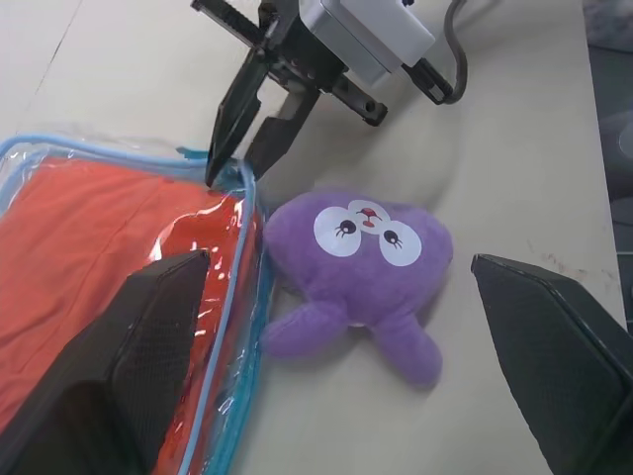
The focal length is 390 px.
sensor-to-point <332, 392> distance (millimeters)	188
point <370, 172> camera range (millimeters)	233
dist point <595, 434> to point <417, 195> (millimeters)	174
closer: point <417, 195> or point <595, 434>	point <595, 434>
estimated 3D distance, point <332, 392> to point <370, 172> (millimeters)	125
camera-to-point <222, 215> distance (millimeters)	209
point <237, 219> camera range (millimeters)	207
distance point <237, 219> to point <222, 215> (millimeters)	10
